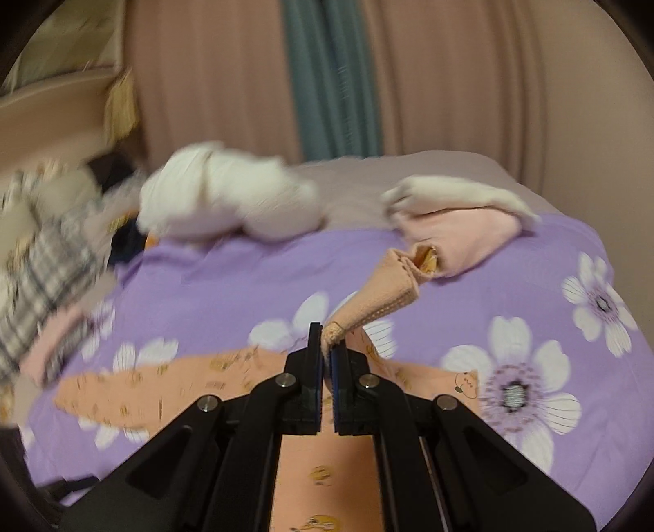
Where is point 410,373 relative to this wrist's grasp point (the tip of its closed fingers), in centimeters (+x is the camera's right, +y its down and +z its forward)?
(10.2, 9.6, 15.1)

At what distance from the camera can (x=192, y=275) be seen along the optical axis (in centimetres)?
50.6

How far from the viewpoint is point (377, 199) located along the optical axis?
2.145ft

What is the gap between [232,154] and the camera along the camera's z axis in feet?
1.53

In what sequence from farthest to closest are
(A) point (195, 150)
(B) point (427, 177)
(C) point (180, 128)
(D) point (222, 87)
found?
(C) point (180, 128), (D) point (222, 87), (A) point (195, 150), (B) point (427, 177)

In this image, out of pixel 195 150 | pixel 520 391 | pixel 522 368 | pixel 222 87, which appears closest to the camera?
pixel 520 391

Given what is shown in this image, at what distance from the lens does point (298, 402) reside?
0.07 m

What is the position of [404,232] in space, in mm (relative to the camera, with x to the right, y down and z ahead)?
(140, -64, 442)

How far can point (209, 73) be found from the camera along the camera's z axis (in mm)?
901

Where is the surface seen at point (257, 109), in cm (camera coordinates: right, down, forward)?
(-34.5, -77.3, 102.3)

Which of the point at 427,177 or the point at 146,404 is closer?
the point at 146,404

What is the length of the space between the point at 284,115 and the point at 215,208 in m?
0.86

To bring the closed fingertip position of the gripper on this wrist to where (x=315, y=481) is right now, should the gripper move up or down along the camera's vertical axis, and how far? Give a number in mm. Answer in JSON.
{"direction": "down", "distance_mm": 180}

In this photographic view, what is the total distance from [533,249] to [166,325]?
74.2 cm

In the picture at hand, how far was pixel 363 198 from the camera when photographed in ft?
2.18

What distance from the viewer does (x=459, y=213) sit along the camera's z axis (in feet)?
1.21

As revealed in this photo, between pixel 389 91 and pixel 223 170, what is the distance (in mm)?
853

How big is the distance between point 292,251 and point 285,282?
6.3 centimetres

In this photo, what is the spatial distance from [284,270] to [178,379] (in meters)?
0.27

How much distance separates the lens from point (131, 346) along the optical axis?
0.38 metres

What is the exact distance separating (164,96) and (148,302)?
1.30 meters

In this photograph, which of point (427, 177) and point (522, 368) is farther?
point (427, 177)

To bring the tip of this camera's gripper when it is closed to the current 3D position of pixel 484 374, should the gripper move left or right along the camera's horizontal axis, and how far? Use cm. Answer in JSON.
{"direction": "right", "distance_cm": 20.3}

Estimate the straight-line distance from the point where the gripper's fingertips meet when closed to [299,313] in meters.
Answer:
0.29

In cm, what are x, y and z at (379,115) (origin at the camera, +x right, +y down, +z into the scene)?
(22.7, -67.2, 94.8)

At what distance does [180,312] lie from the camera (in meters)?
0.45

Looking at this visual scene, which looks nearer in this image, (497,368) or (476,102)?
(497,368)
